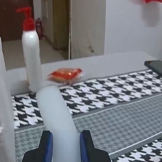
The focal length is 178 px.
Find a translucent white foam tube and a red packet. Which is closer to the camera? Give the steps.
Translucent white foam tube: pixel (61, 137), depth ≈ 12.1 cm
Red packet: pixel (65, 74), depth ≈ 46.6 cm
Comparison: 12.1 < 46.6
Closer: translucent white foam tube
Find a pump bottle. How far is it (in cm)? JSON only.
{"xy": [31, 59], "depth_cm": 38.9}
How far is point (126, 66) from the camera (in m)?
0.555
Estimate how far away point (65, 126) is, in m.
0.128
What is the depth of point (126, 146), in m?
0.278
